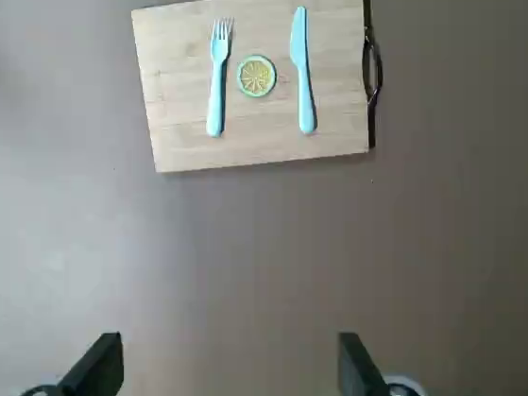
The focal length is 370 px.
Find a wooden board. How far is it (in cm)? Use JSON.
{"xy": [262, 132], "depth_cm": 55.8}
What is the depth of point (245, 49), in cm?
53.2
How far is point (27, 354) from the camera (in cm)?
69.4
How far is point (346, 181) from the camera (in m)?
0.57
